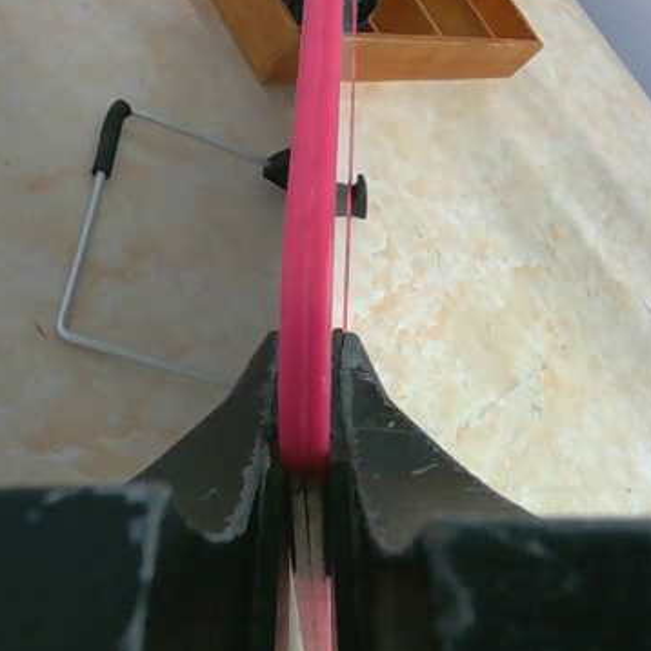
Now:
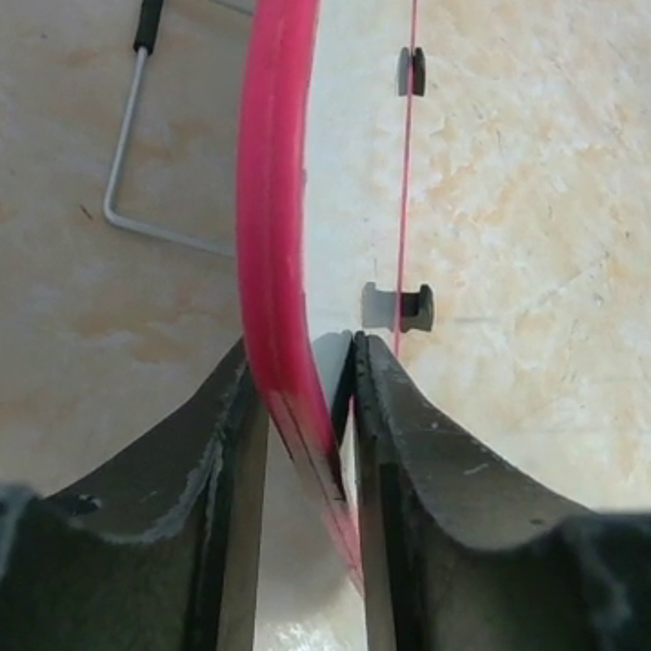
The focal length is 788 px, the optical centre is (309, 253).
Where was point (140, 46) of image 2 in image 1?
[98, 171]
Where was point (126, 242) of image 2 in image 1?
[78, 359]
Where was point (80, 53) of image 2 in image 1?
[41, 179]
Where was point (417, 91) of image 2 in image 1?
[358, 214]
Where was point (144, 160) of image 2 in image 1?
[98, 280]
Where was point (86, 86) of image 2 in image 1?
[45, 210]
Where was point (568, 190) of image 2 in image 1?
[505, 304]
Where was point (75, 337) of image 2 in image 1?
[25, 453]
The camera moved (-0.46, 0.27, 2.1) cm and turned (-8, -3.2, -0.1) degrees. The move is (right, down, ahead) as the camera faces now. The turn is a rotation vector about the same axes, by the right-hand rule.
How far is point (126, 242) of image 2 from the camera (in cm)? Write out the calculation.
In image 1: (78, 359)
Lens distortion: small
Corrected for the turn = (78, 359) rotated by (8, 3.2, 0.1) degrees = (127, 247)
Disparity in y = 247 - 242 = 5 px, too small to triangulate
Depth ≈ 34.3 cm
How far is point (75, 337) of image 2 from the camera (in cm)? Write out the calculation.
In image 1: (25, 453)
Lens distortion: small
Corrected for the turn = (25, 453) rotated by (8, 3.2, 0.1) degrees = (80, 336)
Disparity in x = 80 - 75 = 5 px, too small to triangulate
Depth ≈ 31.3 cm
